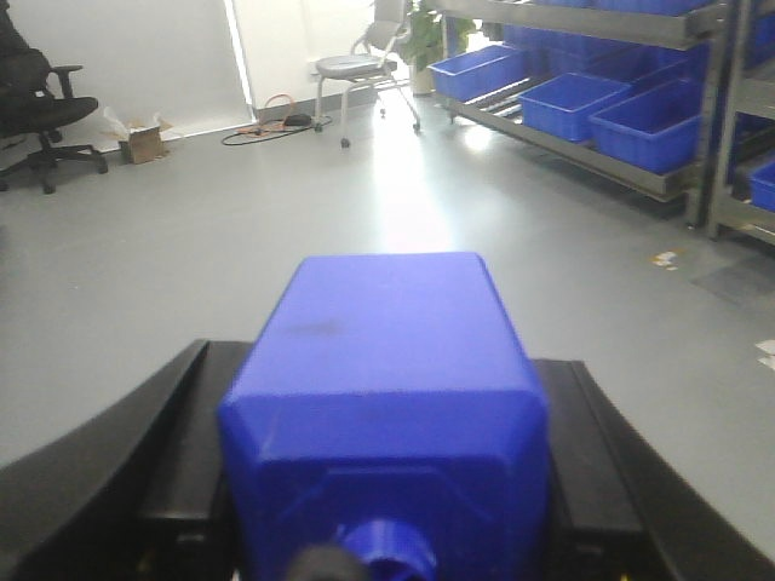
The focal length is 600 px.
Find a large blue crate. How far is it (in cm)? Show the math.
Location: (464, 78)
Edge pixels: (435, 87), (527, 56)
Apparent size = √((527 - 435)² + (87 - 56)²) = 97 px
Real size ≈ 52.1 cm
Depth = focal length · real size / apparent size = 600 · 52.1 / 97 = 322.3 cm
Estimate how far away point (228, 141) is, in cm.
387.1
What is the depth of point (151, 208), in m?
2.98
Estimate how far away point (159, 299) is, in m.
2.20
